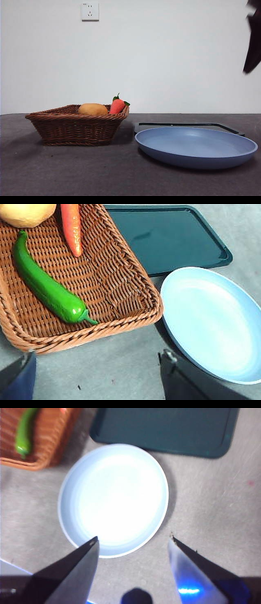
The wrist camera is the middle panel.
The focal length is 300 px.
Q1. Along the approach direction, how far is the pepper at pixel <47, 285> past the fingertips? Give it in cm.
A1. around 22.8 cm

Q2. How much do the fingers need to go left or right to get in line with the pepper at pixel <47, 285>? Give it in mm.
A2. left by 61 mm

